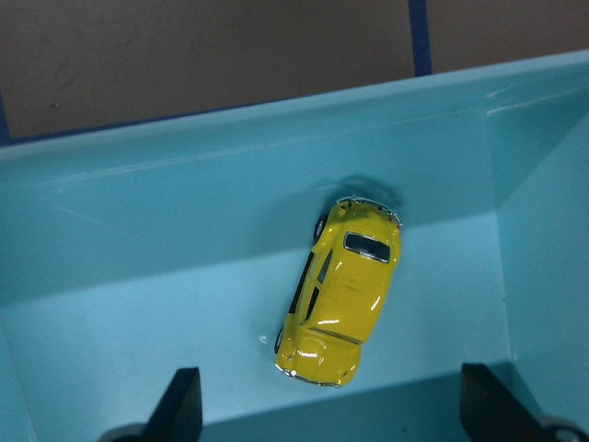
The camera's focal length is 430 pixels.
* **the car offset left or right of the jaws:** right: 11 millimetres
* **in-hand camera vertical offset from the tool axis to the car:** up: 18 millimetres
